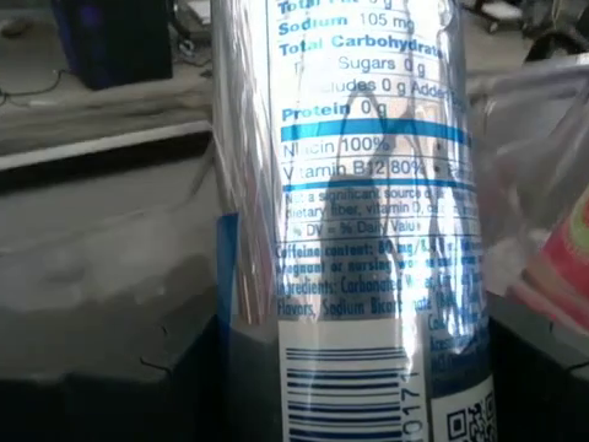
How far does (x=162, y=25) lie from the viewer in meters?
1.991

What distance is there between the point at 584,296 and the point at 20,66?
7.637 ft

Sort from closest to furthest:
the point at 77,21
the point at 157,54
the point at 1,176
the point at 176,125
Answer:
the point at 1,176
the point at 176,125
the point at 77,21
the point at 157,54

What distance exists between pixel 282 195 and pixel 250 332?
0.077 ft

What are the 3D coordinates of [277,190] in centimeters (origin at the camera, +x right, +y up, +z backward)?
(-0.3, 0.5, -6.8)

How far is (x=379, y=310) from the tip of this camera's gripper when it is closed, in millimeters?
49

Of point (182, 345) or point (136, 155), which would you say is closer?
point (182, 345)

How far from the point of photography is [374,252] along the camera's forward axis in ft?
0.208

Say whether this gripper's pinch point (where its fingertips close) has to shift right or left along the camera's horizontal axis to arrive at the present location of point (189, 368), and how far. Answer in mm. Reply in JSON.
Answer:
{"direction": "left", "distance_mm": 28}

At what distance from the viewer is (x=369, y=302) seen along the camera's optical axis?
6.1 centimetres

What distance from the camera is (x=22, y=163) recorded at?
0.815 ft

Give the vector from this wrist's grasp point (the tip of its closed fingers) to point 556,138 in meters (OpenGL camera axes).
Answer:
(0.124, 0.063, -0.094)

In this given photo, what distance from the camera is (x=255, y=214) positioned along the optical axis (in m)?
0.069

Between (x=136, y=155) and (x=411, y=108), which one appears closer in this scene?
(x=411, y=108)

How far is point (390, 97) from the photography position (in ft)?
0.220

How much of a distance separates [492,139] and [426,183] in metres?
0.137

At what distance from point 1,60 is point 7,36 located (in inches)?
11.91

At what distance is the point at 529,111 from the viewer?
18.3 cm

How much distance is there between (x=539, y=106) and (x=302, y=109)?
168 mm

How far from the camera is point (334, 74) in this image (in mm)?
67

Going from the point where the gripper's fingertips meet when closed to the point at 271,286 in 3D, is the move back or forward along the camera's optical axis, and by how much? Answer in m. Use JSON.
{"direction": "back", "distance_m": 0.044}

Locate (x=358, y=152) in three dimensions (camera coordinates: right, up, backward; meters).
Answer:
(0.011, 0.011, -0.066)

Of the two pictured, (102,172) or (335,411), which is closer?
(335,411)

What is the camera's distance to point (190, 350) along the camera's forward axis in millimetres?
63

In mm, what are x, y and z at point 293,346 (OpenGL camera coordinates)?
(0, -19, -61)

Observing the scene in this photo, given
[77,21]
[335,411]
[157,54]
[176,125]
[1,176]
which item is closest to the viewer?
[335,411]

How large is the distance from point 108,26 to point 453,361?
207.5cm
